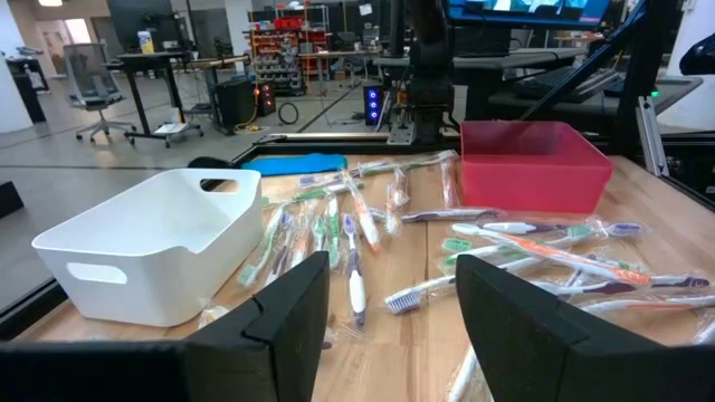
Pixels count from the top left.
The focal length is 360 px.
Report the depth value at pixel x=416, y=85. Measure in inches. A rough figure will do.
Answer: 25
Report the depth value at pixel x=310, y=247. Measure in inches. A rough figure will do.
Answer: 17
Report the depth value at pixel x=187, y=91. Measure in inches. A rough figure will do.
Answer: 159
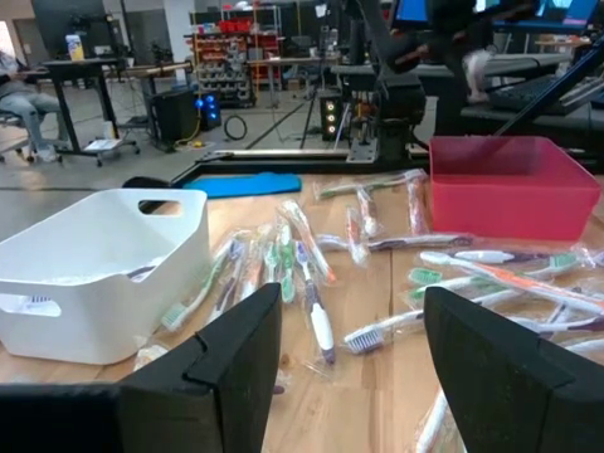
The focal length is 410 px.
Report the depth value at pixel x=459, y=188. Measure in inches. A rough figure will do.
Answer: 19
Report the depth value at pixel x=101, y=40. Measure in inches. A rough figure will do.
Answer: 137
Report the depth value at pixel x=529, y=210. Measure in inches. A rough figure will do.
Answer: 18
